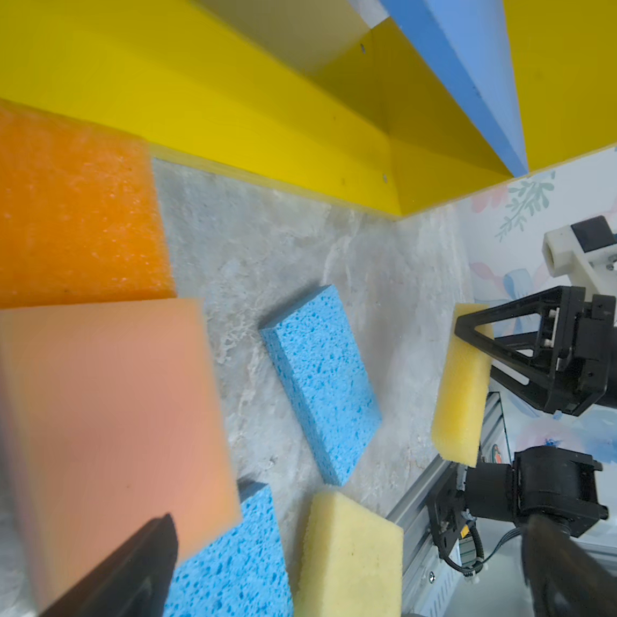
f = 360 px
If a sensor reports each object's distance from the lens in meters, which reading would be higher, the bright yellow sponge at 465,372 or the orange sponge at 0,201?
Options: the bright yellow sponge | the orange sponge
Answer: the bright yellow sponge
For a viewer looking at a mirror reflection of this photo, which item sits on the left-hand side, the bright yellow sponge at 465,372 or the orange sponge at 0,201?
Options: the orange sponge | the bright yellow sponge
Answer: the bright yellow sponge
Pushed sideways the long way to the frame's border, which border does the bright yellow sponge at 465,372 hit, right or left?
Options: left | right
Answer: left
